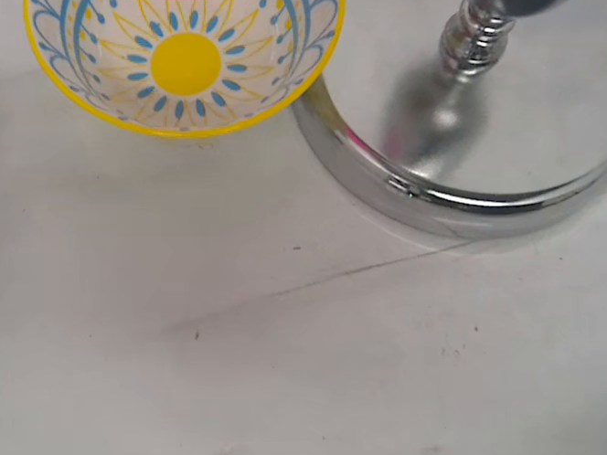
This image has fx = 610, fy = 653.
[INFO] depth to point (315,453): 22.3 cm
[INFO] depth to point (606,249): 26.9 cm
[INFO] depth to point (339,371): 23.4 cm
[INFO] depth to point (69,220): 23.4 cm
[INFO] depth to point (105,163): 24.4 cm
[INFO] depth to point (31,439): 20.6 cm
